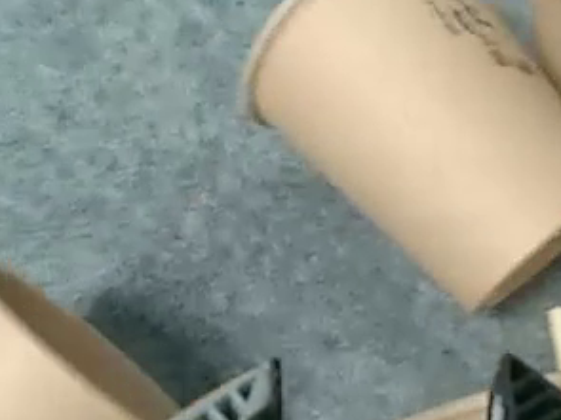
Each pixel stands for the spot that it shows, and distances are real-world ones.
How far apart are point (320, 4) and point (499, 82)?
47mm

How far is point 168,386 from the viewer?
239 millimetres

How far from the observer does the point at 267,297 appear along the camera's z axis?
9.62 inches

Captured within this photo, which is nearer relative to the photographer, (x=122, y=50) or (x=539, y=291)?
(x=539, y=291)

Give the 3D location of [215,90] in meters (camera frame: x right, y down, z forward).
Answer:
(-0.020, -0.037, 0.275)

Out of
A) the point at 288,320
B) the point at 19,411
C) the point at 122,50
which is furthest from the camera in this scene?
the point at 122,50

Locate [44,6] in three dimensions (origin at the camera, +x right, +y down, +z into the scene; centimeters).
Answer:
(-7.7, -6.7, 29.8)

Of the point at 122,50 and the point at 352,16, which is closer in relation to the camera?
the point at 352,16

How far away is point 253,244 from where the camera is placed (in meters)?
0.252

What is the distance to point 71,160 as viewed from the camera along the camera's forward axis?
0.272 metres

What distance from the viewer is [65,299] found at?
25.4 cm

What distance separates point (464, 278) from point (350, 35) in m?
0.065

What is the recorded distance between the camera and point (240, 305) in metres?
0.245

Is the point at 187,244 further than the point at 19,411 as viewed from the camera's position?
Yes

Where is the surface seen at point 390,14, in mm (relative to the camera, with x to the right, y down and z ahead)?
(26, -46, 204)

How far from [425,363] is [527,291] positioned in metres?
0.036

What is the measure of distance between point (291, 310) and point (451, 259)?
0.175ft

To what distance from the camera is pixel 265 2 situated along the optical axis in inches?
11.25

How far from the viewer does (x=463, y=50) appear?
0.669 feet

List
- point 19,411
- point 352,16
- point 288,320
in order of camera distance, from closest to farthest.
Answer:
point 19,411 → point 352,16 → point 288,320

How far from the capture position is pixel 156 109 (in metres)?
0.275

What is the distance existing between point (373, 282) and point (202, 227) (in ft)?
0.176

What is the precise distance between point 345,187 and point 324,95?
1.14 inches
